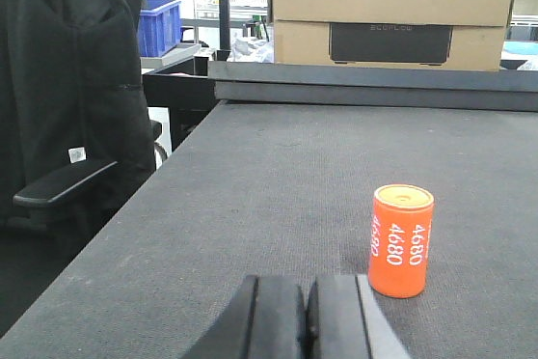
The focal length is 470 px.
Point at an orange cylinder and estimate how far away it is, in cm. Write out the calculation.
Location: (400, 239)
Opposite edges: (396, 297), (405, 184)
Span in the image = sqrt((405 - 396)^2 + (297 - 184)^2) = 113 px
Real span ≈ 8.8 cm
Distance = focal length * real span / span in the image = 470 * 8.8 / 113 = 36.6 cm
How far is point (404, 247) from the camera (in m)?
0.354
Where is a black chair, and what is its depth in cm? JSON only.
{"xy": [66, 182], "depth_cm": 81.3}
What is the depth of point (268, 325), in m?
0.088
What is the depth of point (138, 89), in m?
1.031
